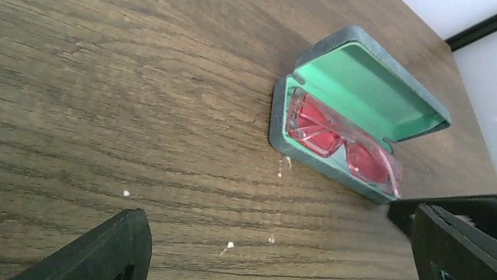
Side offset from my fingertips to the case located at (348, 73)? Right by 5.8 centimeters.
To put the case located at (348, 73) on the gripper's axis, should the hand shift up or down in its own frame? Down.
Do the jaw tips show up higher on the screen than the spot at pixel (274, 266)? Yes.
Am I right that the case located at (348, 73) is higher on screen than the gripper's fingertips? Yes.
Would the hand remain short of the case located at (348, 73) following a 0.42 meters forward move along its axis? No.
